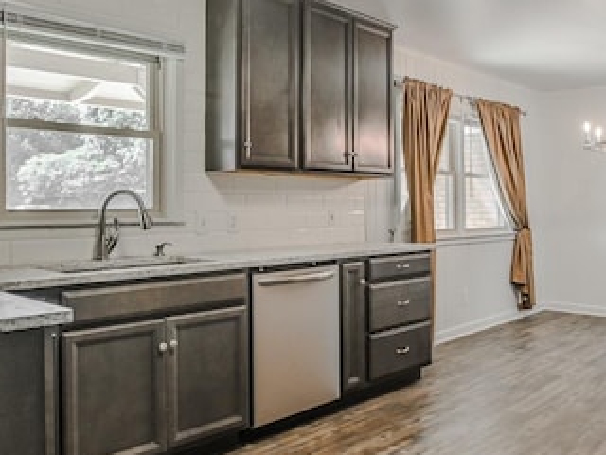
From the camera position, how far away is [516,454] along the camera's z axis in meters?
3.03

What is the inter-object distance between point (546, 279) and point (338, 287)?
4.19 metres

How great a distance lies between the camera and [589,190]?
6679mm

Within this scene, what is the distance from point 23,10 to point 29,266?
1.17 m

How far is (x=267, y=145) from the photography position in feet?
11.9

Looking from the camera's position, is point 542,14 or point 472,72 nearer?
point 542,14

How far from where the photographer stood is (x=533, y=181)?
690 cm

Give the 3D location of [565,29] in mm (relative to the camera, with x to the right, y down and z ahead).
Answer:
(1943, -1466, 4427)

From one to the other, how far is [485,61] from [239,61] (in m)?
2.91

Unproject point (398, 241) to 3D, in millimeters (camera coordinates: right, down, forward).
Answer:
(797, 112, 5165)

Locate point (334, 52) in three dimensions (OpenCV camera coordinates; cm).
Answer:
(21, -111, 397)

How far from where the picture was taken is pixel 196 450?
122 inches

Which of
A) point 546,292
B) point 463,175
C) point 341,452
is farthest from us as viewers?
point 546,292

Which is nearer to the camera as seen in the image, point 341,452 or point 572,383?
point 341,452

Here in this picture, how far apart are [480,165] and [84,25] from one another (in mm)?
4124

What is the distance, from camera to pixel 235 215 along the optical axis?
12.8ft

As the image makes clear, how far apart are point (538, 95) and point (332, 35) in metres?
3.91

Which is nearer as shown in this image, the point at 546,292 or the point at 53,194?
the point at 53,194

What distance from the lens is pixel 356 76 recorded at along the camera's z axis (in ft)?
13.5

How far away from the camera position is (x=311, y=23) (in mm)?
3812

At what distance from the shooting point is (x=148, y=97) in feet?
11.8

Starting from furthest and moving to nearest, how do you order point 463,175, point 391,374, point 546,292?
point 546,292 > point 463,175 > point 391,374

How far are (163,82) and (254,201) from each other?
2.92 feet
